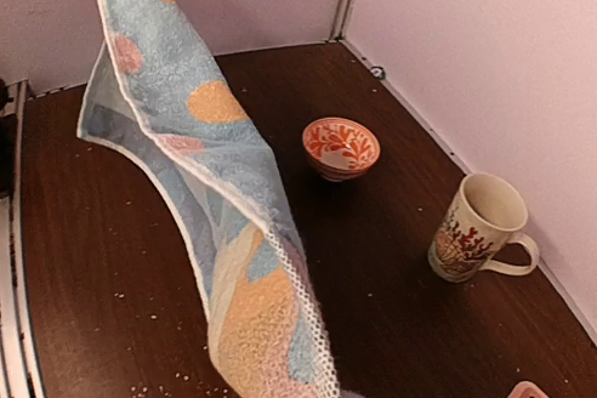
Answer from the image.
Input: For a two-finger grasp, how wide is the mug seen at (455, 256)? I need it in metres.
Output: ~0.113 m
